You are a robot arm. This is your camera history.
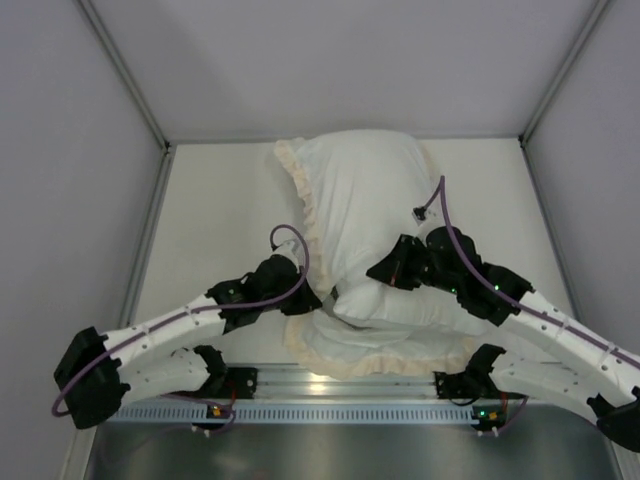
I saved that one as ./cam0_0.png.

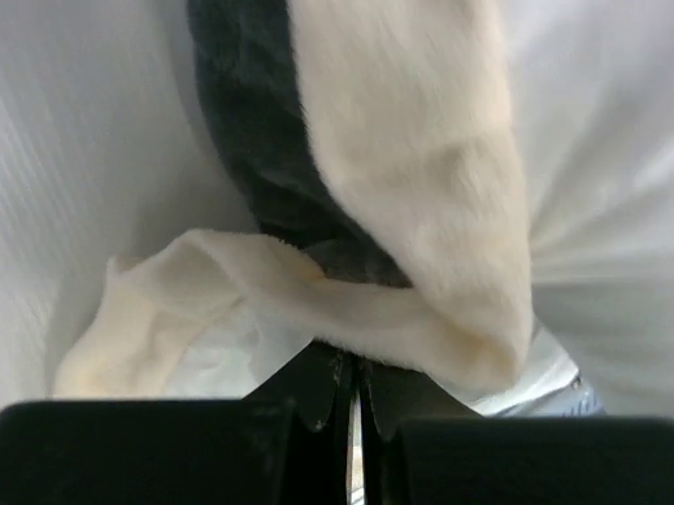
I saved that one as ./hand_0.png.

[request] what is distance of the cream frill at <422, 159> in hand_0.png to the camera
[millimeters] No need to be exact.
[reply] Approx. 129 millimetres
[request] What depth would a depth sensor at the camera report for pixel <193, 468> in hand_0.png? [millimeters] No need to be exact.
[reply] Approx. 35 millimetres
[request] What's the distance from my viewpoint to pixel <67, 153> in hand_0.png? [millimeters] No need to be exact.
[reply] Approx. 172 millimetres
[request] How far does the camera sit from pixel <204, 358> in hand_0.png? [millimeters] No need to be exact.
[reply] Approx. 176 millimetres
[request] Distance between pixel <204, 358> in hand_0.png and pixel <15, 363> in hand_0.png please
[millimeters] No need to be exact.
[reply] Approx. 69 millimetres
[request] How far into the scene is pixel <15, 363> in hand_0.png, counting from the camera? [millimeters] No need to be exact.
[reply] Approx. 181 millimetres
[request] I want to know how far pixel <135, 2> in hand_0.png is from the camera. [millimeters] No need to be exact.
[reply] Approx. 170 millimetres
